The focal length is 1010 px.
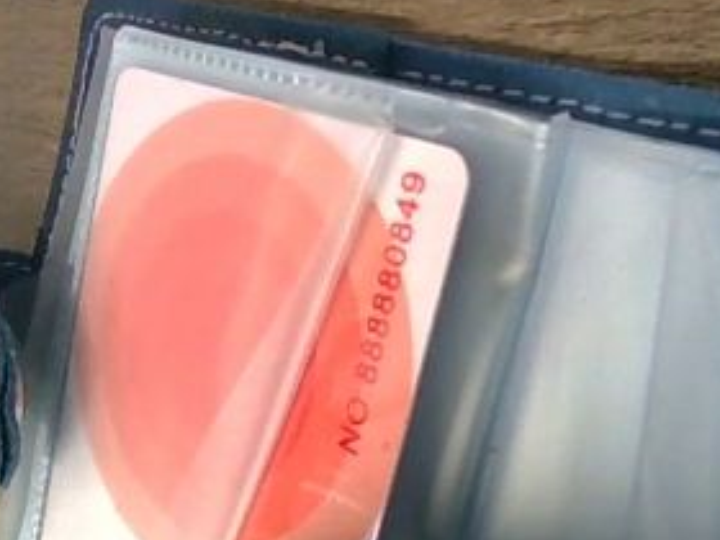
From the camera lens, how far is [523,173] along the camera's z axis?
0.289 ft

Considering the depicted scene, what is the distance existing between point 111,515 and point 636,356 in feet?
0.230

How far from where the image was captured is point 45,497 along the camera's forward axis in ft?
0.435

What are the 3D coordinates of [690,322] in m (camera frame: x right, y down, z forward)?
(0.025, 0.004, 0.079)

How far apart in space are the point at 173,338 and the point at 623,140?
0.055 meters

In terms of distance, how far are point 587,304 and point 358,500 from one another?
2.9 cm

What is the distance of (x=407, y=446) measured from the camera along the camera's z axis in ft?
0.301

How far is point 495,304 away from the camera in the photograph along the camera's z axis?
89 millimetres

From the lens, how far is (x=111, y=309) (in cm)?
12.1

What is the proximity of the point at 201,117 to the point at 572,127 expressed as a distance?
0.043 meters

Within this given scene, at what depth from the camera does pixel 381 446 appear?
93 millimetres

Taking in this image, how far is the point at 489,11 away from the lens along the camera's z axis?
10.2 centimetres

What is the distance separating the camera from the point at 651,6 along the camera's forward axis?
3.55 inches

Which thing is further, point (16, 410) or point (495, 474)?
point (16, 410)

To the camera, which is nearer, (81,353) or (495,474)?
(495,474)

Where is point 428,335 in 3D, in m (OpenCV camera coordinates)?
(0.006, 0.006, 0.091)

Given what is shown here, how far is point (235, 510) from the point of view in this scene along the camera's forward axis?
106mm

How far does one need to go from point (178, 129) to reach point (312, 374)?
34 mm

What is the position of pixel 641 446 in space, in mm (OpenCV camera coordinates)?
(22, 14, 81)

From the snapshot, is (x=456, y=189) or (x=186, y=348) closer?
(x=456, y=189)

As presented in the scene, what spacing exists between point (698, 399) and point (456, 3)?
0.048 m
